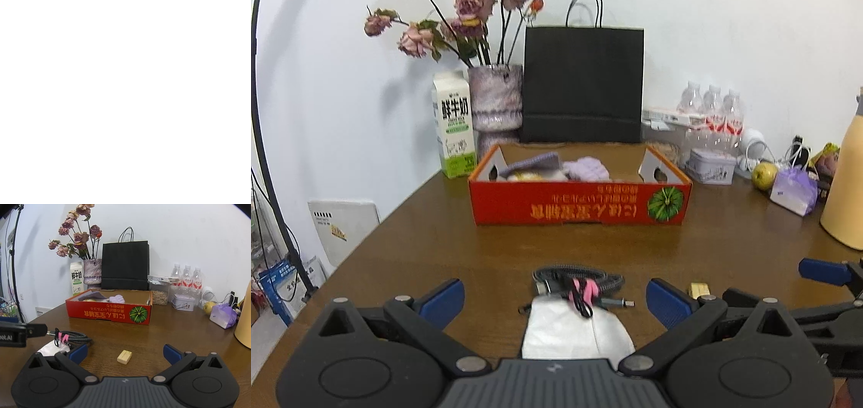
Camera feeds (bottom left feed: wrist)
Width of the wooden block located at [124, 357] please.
Looks like 25 mm.
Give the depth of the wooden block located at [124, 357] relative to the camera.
The wooden block located at [124, 357] sits about 234 mm away.
